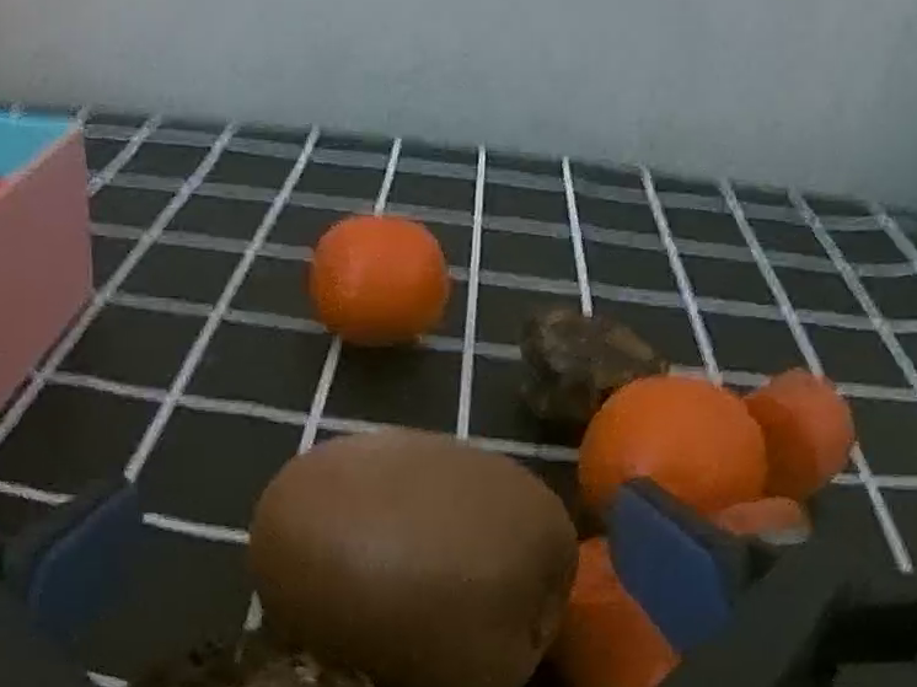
* **the orange at (377, 280) breadth:** 1.6in.
